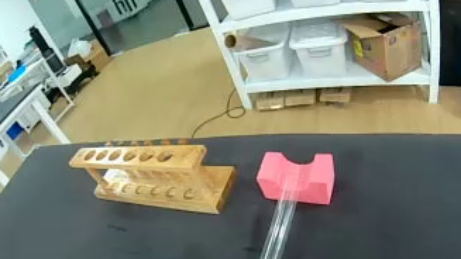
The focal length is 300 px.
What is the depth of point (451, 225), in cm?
24.0
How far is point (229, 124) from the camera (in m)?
1.838
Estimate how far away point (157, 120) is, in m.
2.204
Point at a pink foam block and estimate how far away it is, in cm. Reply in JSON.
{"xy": [313, 189], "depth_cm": 30.8}
